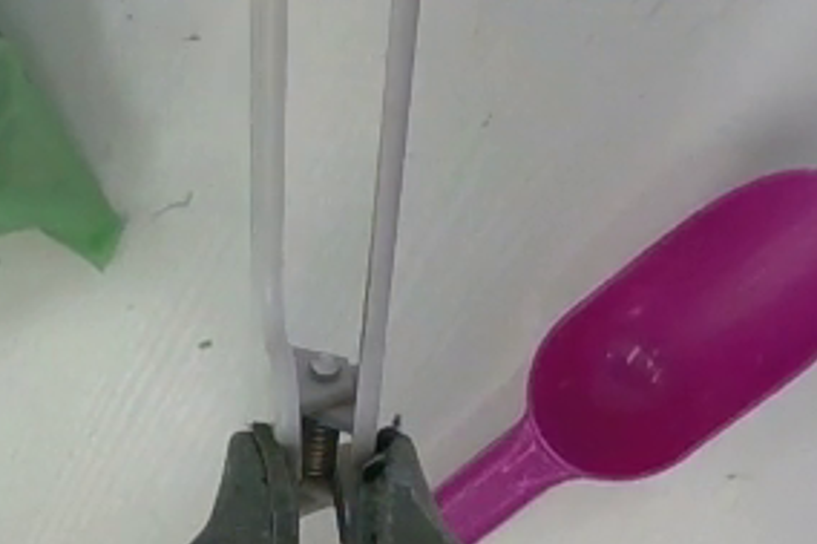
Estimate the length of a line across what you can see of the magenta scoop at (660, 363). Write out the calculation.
True size ≈ 5.8 cm
Opposite edges: (602, 286), (713, 433)
Size in the image = √((713 − 602)² + (433 − 286)²) = 184 px
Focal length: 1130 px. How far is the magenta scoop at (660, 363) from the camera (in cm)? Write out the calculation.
Depth = focal length × true size ÷ size in the image = 1130 × 5.8 ÷ 184 = 35.6 cm
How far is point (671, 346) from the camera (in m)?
0.347
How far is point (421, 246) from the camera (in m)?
0.392
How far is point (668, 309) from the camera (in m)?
0.345
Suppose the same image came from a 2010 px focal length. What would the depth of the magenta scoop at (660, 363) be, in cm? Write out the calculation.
Depth = focal length × true size ÷ size in the image = 2010 × 5.8 ÷ 184 = 63.4 cm
